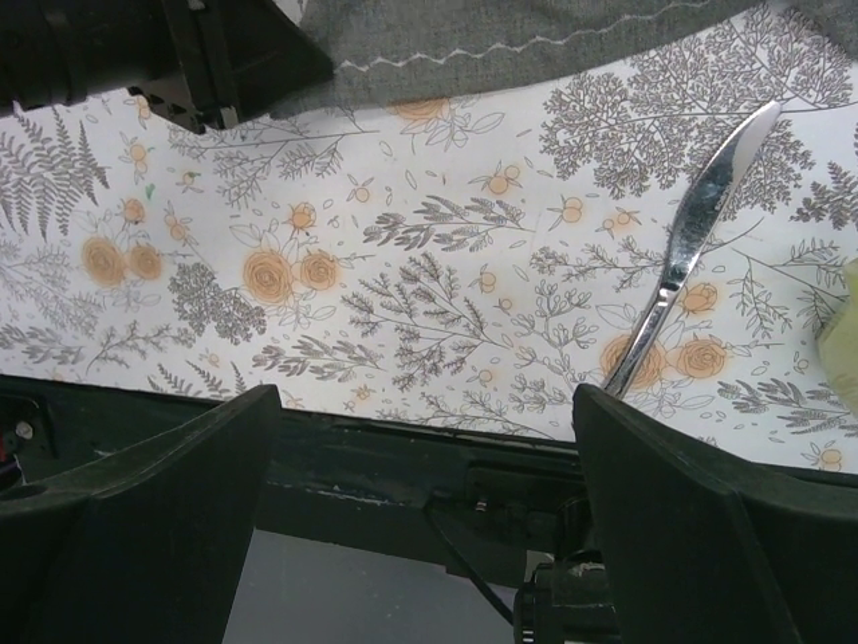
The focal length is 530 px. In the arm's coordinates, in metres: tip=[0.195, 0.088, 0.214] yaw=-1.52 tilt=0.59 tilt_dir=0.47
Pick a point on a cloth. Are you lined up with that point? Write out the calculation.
Cloth: pixel (397, 50)
Where the gripper would land: (511, 253)
Error right in the image ≈ -0.073 m
Error up in the image ≈ 0.119 m
Image right, in the arm's axes = (cos(yaw), sin(yaw)) = (cos(-1.52), sin(-1.52)) = (0.051, -0.999)
Image up, in the arm's axes = (-sin(yaw), cos(yaw)) = (0.999, 0.051)
Move = error right × image right + error up × image up = -0.073 × (0.051, -0.999) + 0.119 × (0.999, 0.051) = (0.115, 0.079) m
Goal = tip + move = (0.195, 0.088) + (0.115, 0.079) = (0.310, 0.167) m
Distance to move = √(0.115² + 0.079²) = 0.140 m
Lined up (within 0.02 m)? 0.140 ≥ 0.02, so no
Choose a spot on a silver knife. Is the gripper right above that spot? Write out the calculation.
Silver knife: pixel (711, 193)
Where the gripper would land: (511, 253)
Error right in the image ≈ 0.110 m
Error up in the image ≈ 0.040 m
Image right, in the arm's axes = (cos(yaw), sin(yaw)) = (cos(-1.52), sin(-1.52)) = (0.051, -0.999)
Image up, in the arm's axes = (-sin(yaw), cos(yaw)) = (0.999, 0.051)
Move = error right × image right + error up × image up = 0.110 × (0.051, -0.999) + 0.040 × (0.999, 0.051) = (0.046, -0.108) m
Goal = tip + move = (0.195, 0.088) + (0.046, -0.108) = (0.241, -0.020) m
Distance to move = √(0.046² + (-0.108)²) = 0.117 m
Lined up (within 0.02 m)? 0.117 ≥ 0.02, so no
